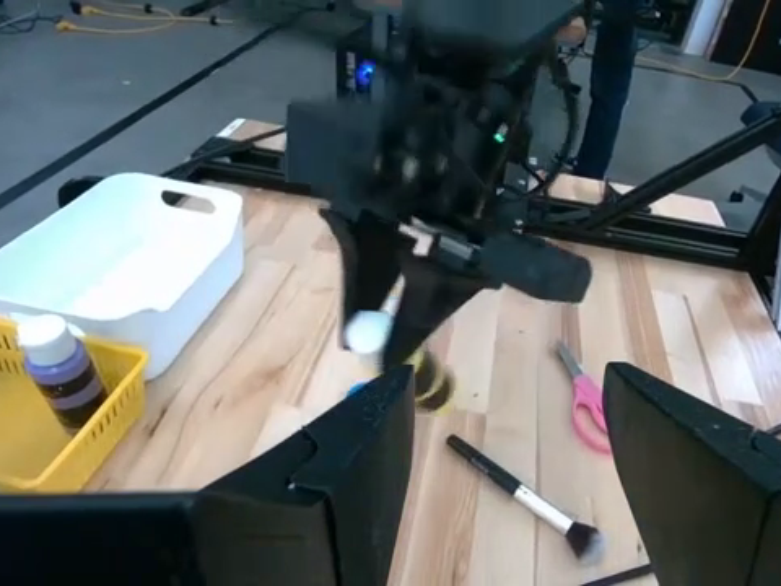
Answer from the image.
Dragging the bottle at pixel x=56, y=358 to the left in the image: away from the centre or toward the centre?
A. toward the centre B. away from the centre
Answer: B.
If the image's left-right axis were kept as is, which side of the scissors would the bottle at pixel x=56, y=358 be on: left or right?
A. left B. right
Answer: A.
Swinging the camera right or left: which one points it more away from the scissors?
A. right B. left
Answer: B.
